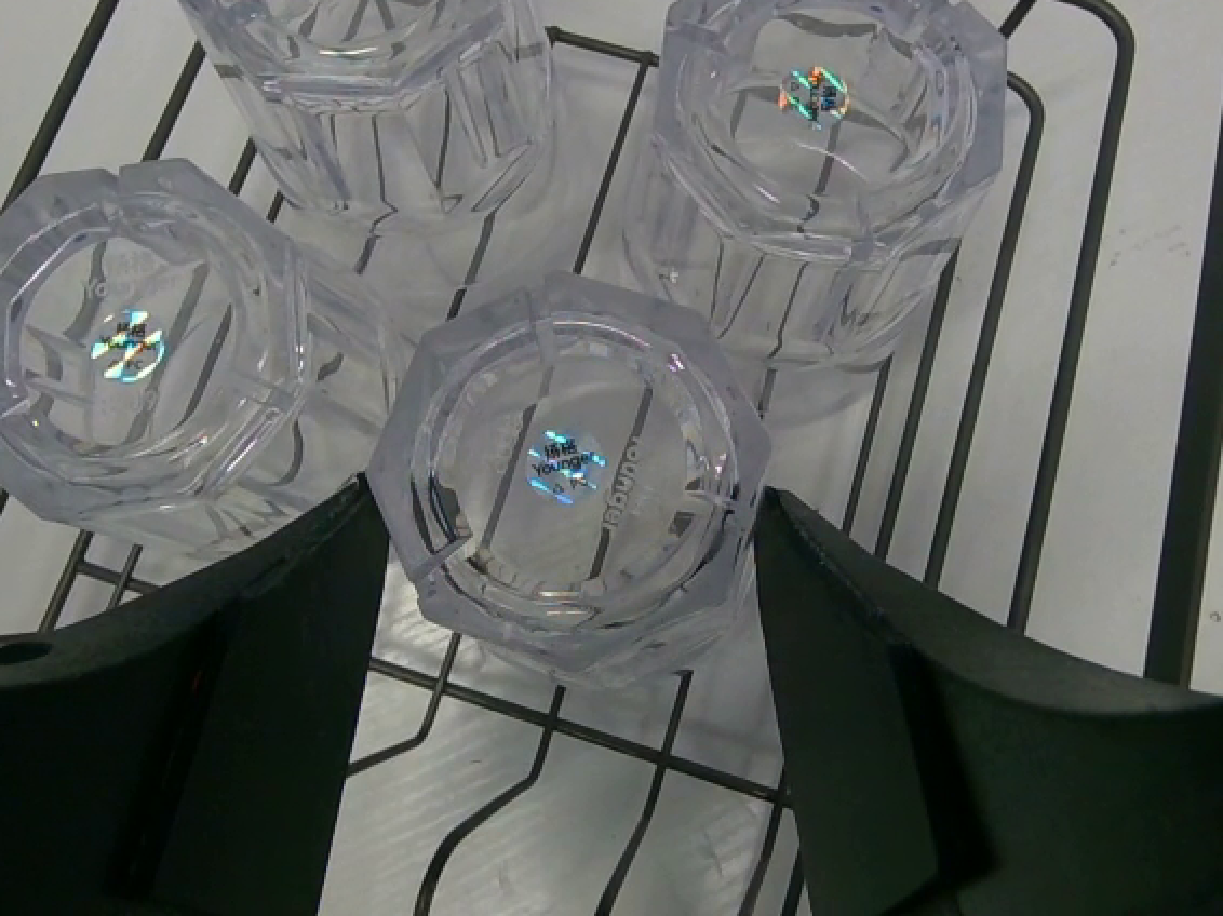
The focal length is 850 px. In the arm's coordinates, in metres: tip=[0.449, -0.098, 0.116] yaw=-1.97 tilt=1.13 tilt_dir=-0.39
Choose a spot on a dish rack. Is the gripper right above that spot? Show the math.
Dish rack: at (1217, 297)
Going straight down, the gripper lands at: (572, 505)
Error right in the image ≈ 0.114 m
Error up in the image ≈ 0.037 m
Image right, in the arm's axes = (cos(yaw), sin(yaw)) = (cos(-1.97), sin(-1.97)) = (-0.389, -0.921)
Image up, in the arm's axes = (-sin(yaw), cos(yaw)) = (0.921, -0.389)
Move = error right × image right + error up × image up = 0.114 × (-0.389, -0.921) + 0.037 × (0.921, -0.389) = (-0.010, -0.119) m
New position = tip + move = (0.449, -0.098) + (-0.010, -0.119) = (0.439, -0.217) m
Distance to move = √((-0.010)² + (-0.119)²) = 0.119 m
Lined up (within 0.02 m)? 0.119 ≥ 0.02, so no
